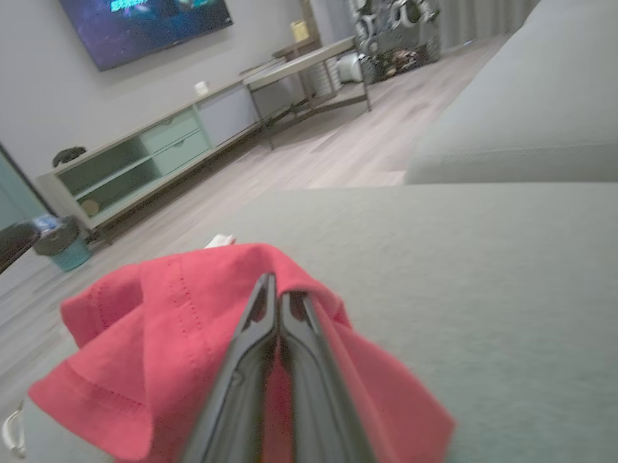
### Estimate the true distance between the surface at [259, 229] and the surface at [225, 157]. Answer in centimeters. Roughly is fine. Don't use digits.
Two hundred forty-six centimetres.

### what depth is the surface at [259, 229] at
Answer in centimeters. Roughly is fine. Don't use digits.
Forty-four centimetres.

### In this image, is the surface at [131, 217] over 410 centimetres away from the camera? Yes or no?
No.

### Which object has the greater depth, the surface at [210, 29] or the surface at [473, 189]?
The surface at [210, 29].

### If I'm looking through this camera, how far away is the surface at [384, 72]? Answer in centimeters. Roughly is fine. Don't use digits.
Three hundred seven centimetres.

